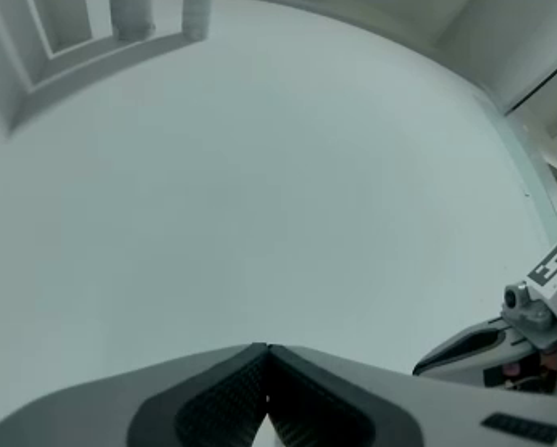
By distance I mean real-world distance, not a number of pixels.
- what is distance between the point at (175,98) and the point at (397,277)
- 72.6 centimeters
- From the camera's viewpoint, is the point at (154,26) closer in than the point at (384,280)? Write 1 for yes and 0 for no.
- 0
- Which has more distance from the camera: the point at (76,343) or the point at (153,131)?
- the point at (153,131)
